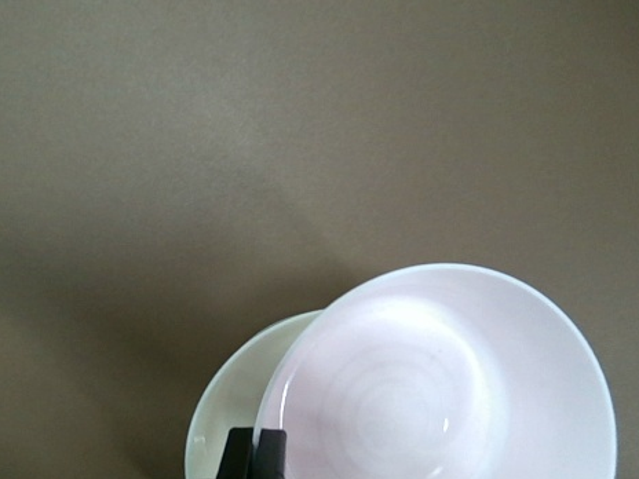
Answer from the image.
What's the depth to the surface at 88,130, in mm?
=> Around 219 mm
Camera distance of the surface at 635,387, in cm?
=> Around 28.3 cm
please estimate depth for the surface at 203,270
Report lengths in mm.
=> Around 233 mm
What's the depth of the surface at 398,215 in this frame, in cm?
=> Around 25.0 cm
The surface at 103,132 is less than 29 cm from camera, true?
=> Yes
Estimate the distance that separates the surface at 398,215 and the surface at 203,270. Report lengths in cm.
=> Around 9.3 cm
